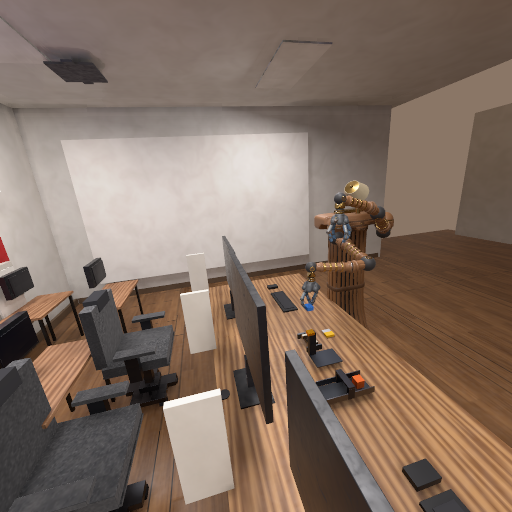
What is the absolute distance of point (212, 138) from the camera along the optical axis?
4.26 m

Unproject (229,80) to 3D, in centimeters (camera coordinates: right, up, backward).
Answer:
(-36.3, 240.3, -328.0)

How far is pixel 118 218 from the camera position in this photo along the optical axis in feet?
13.91

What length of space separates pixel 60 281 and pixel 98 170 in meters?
2.08

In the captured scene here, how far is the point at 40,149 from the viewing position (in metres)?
3.87

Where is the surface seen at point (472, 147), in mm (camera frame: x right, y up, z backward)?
(6109, 3061, -6760)

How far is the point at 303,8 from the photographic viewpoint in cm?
201.6

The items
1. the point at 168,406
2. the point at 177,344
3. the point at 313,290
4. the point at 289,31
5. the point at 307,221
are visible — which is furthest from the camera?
the point at 307,221

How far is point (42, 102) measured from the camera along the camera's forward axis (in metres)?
3.54

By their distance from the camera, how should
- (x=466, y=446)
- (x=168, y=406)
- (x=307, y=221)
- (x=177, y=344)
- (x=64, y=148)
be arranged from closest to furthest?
(x=168, y=406) → (x=466, y=446) → (x=177, y=344) → (x=64, y=148) → (x=307, y=221)

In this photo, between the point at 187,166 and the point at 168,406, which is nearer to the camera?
the point at 168,406

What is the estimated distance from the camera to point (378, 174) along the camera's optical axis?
5400 millimetres

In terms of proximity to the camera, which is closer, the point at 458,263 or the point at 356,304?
the point at 356,304

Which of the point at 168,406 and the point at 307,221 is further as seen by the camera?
the point at 307,221

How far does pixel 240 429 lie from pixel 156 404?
58.44 inches

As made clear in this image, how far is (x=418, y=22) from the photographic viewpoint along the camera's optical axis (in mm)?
2323

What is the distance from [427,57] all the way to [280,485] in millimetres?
4550

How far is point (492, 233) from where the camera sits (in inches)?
258.75

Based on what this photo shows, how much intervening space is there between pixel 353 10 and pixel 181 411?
3161 mm

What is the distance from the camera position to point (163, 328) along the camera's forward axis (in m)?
2.55

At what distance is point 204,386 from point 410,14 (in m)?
4.08

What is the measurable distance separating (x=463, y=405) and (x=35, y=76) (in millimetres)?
5570

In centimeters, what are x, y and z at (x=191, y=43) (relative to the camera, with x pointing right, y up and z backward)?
(-64.1, 211.3, -238.2)
